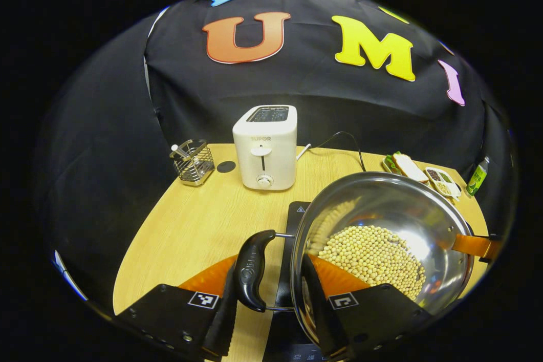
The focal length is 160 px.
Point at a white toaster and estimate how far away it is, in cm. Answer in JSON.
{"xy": [265, 127], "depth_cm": 25.7}
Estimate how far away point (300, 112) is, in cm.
49.1
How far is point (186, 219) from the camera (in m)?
0.287
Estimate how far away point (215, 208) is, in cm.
31.5
